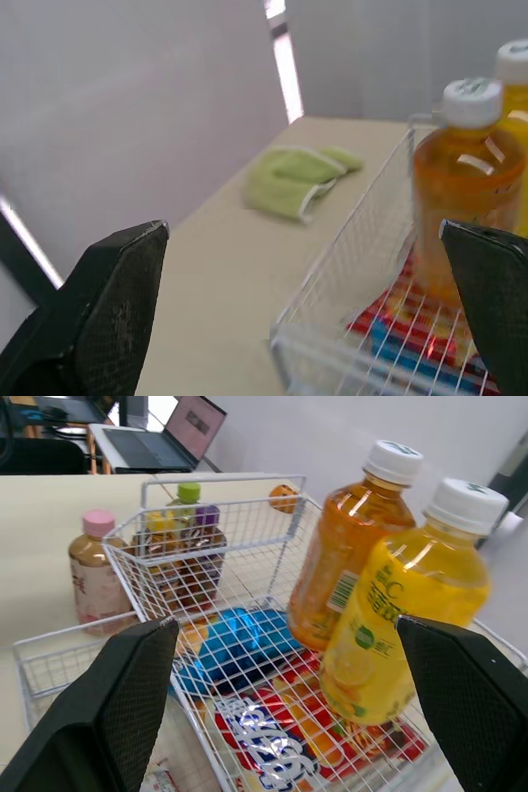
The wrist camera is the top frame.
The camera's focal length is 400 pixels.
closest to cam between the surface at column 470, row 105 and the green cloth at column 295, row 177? The surface at column 470, row 105 is closer.
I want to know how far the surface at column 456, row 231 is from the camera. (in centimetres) The surface at column 456, row 231 sits about 9.4cm away.
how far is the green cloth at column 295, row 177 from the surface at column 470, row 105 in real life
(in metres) They're about 0.437m apart.
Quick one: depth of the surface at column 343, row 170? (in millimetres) The depth is 654mm.
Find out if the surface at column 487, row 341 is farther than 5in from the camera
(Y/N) N
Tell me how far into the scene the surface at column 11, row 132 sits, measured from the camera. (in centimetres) Its depth is about 61.4cm.
